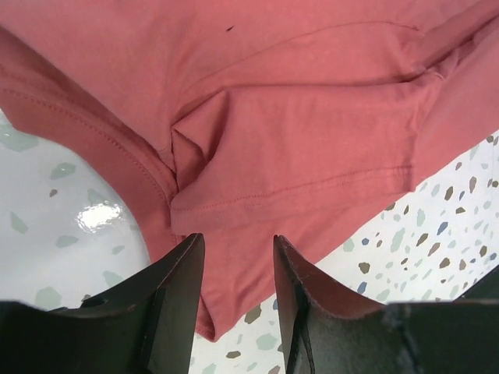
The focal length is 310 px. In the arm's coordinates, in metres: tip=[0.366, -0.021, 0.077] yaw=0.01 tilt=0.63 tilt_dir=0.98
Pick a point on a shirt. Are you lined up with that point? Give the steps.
Shirt: pixel (296, 117)
Spot straight below the gripper: (208, 202)
Error right in the picture: about 0.061 m
Error up in the picture: about 0.050 m
Picture right, in the arm's axes = (cos(yaw), sin(yaw)) = (cos(0.01), sin(0.01)) = (1.000, 0.010)
Picture up, in the arm's axes = (-sin(yaw), cos(yaw)) = (-0.010, 1.000)
Move = error right * picture right + error up * picture up = 0.061 * (1.000, 0.010) + 0.050 * (-0.010, 1.000) = (0.060, 0.051) m
Target = tip + move = (0.366, -0.021) + (0.060, 0.051) = (0.426, 0.030) m
Distance to move = sqrt(0.060^2 + 0.051^2) = 0.079 m
Lined up (within 0.02 m)? 0.079 >= 0.02, so no
